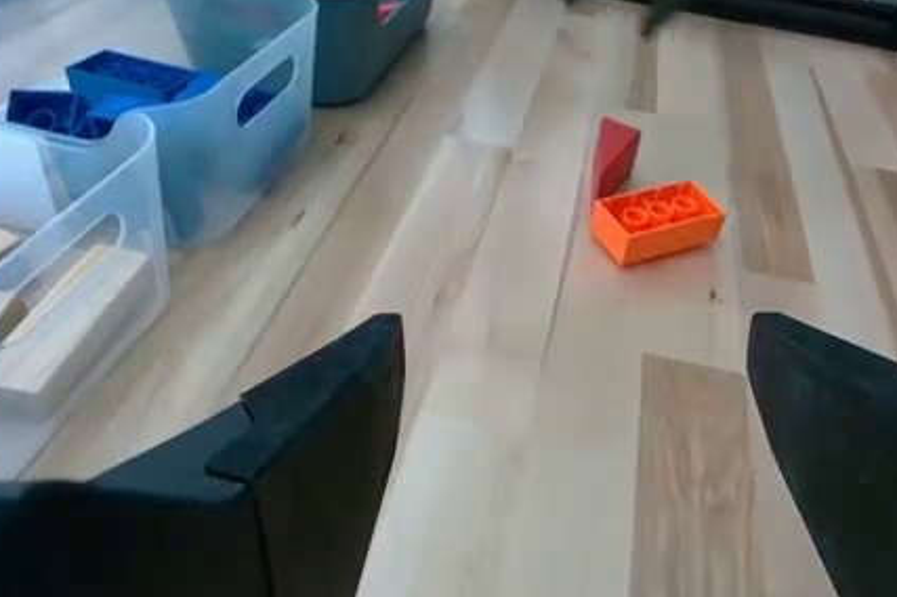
1. In relation to the orange block seen at x=658, y=221, is the blue brick seen at x=112, y=74 right or left in the image?
left
2. Tell me whether the orange block seen at x=658, y=221 needs to go down or up in the image to reach the blue brick seen at x=112, y=74.
up
